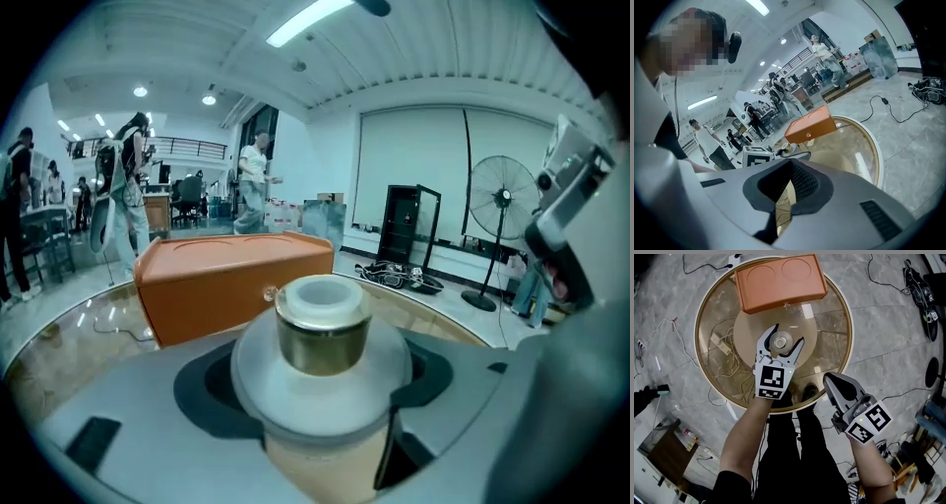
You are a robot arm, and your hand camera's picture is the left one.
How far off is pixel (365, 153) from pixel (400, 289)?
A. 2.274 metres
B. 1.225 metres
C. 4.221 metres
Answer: A
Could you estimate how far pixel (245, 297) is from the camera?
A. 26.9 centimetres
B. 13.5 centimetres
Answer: B
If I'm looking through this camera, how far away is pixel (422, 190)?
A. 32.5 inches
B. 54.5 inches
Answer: B
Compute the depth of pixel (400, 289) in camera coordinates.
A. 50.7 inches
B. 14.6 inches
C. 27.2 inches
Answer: A
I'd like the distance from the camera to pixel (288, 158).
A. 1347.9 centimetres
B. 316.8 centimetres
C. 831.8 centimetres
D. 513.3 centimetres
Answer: B
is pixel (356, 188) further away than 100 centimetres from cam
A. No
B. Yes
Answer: B
